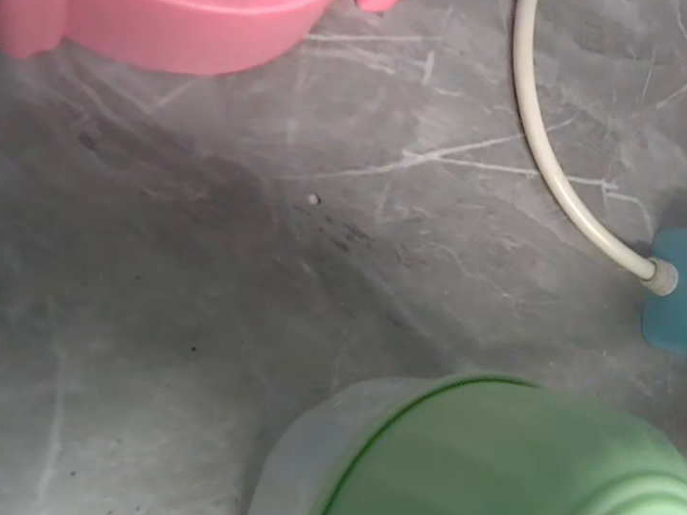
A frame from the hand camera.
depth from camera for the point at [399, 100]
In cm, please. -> 21.6 centimetres
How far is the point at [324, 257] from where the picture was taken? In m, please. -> 0.202 metres
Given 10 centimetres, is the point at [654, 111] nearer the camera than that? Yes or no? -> no
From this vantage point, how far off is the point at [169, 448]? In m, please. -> 0.182 metres
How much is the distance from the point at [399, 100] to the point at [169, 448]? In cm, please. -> 11.8 centimetres
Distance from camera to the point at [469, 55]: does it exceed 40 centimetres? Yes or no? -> no
